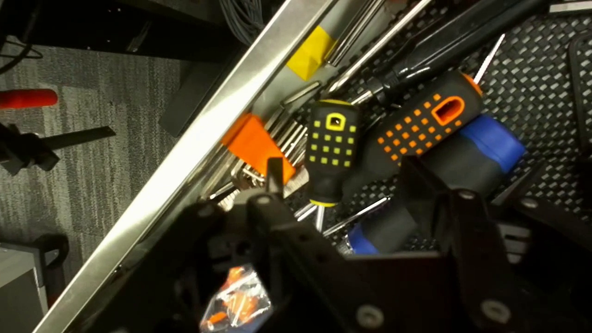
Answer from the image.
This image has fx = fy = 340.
<question>Determine whether the point at (352, 176) is positioned at a distance of less than 300 mm from the camera. (Y/N)</question>
<answer>Y.</answer>
<question>Does the point at (185, 183) lie farther from the camera than the point at (149, 147)? (Y/N)</question>
<answer>N.</answer>
<question>Taking depth into account, what's the distance between the point at (219, 67) and the point at (483, 319)? Tell me briefly.</question>
<answer>1031 mm or so.</answer>
<question>Which sits closer to the camera, the point at (50, 59) or the point at (483, 319), in this frame? Tell me briefly.</question>
<answer>Pretty sure it's the point at (483, 319).</answer>
